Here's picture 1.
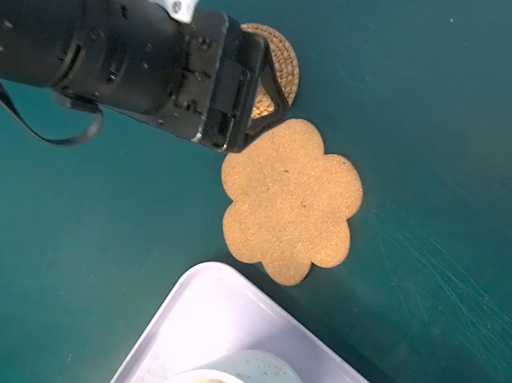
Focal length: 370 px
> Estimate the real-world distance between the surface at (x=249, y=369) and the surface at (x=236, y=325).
Around 3.2 inches.
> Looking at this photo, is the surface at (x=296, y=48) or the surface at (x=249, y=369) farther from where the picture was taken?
The surface at (x=296, y=48).
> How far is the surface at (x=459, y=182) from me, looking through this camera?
Around 10.4 inches.
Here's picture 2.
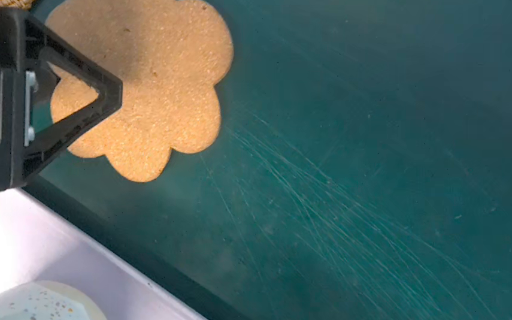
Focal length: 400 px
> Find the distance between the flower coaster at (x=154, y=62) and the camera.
Around 9.1 inches.
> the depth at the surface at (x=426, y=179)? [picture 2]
Around 9.3 inches.
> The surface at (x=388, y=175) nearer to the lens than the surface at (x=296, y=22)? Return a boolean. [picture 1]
True
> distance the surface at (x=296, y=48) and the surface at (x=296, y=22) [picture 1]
Around 1.0 inches.
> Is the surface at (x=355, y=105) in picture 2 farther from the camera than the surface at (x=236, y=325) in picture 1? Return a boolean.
False
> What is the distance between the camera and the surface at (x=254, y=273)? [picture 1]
Around 11.8 inches.
